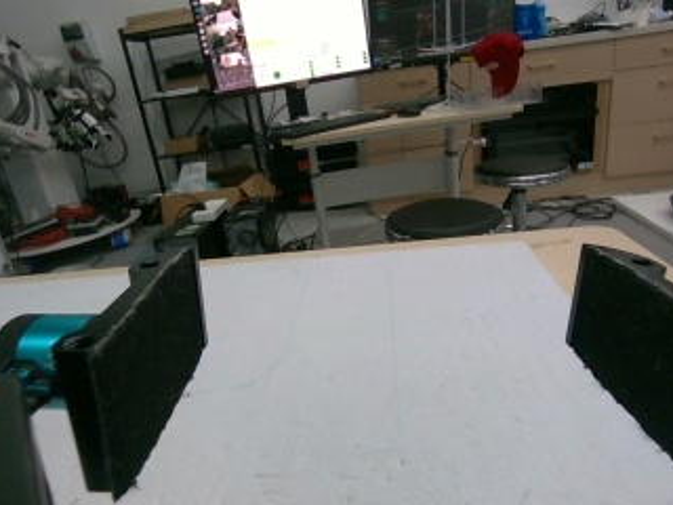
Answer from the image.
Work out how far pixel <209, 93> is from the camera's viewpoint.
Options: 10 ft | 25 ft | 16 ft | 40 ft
10 ft
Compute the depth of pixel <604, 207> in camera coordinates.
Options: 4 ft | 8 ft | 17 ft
8 ft
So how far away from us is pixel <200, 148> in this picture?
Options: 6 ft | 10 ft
10 ft
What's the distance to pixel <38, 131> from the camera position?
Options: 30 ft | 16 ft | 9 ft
9 ft
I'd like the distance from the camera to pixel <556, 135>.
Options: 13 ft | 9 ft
9 ft
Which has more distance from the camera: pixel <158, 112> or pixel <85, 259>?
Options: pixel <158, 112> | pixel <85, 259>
pixel <158, 112>
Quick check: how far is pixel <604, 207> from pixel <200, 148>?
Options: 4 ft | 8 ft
8 ft
